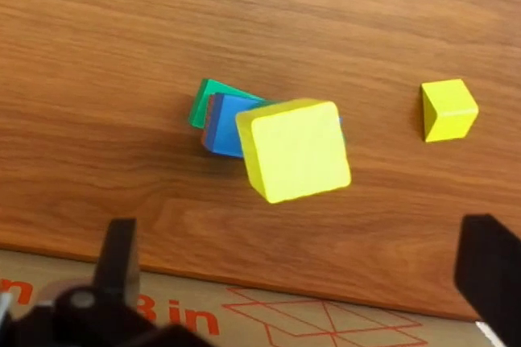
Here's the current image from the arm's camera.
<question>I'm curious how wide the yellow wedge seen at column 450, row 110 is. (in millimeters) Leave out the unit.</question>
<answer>35</answer>
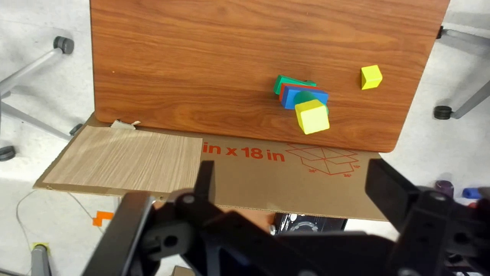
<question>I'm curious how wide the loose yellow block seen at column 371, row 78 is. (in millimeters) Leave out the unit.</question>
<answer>36</answer>
